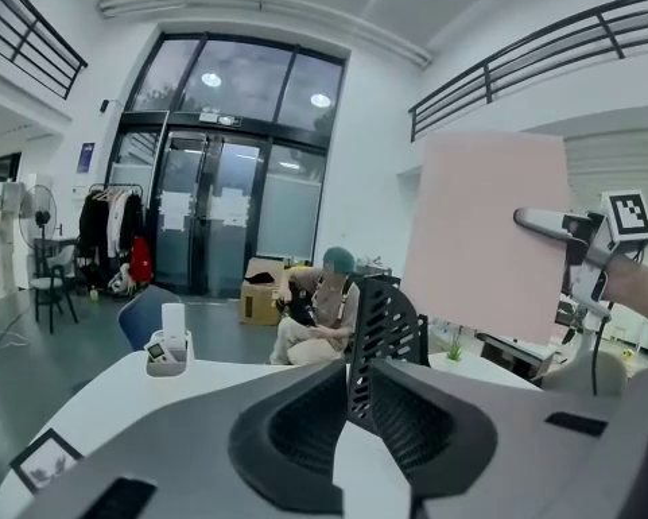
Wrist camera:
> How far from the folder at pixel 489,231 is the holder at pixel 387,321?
I get 0.22 metres.
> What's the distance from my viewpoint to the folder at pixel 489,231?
0.24 metres or so.
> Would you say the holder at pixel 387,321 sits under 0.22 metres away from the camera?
No.
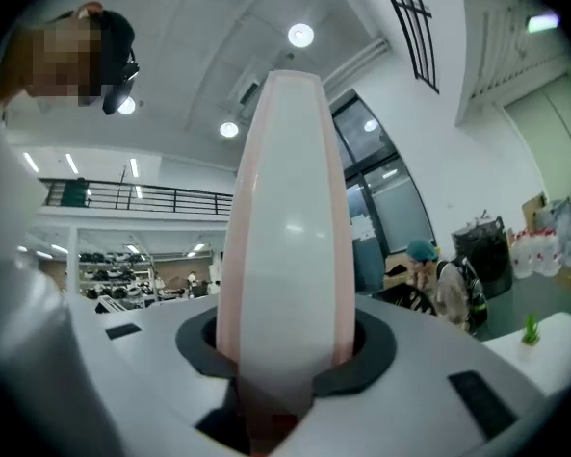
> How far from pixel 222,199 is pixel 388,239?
I get 4.88 metres.
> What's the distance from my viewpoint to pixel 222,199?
4.70 metres or so.
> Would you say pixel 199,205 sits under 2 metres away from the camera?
No.
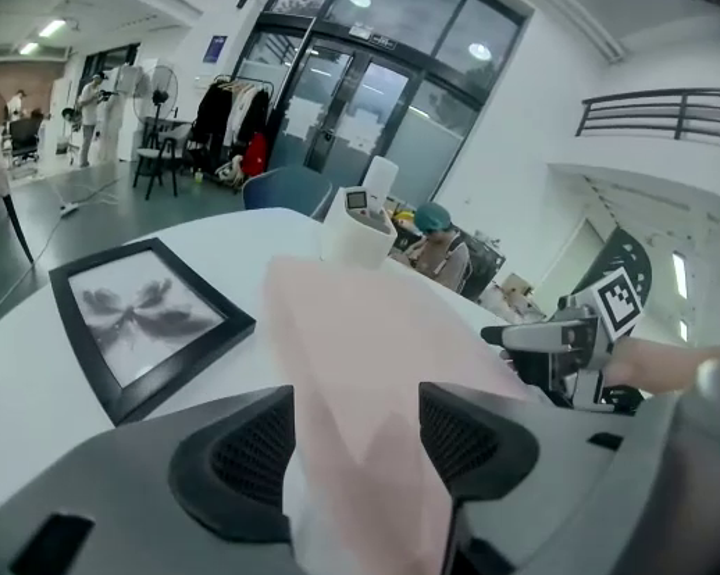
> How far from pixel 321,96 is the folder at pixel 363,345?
I get 3.39 metres.
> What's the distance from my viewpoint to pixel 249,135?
2.13 metres or so.
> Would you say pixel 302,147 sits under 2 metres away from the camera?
No.
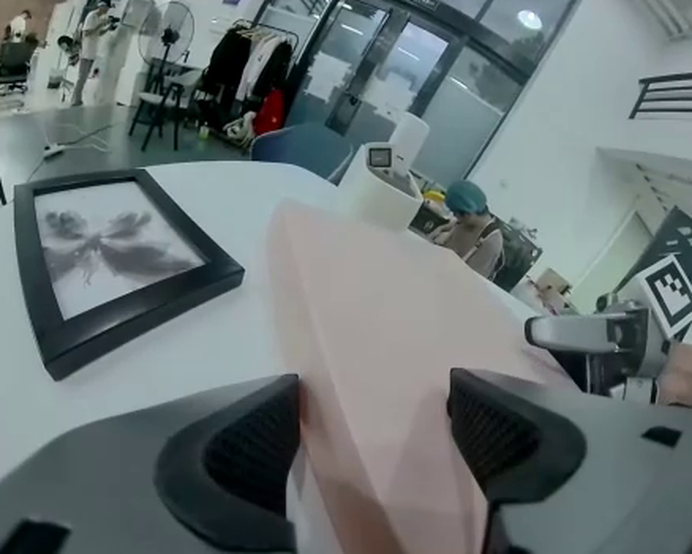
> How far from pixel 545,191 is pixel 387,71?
I get 2.45 metres.
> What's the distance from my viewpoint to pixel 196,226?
0.17 metres or so.
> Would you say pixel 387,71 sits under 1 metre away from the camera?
No.
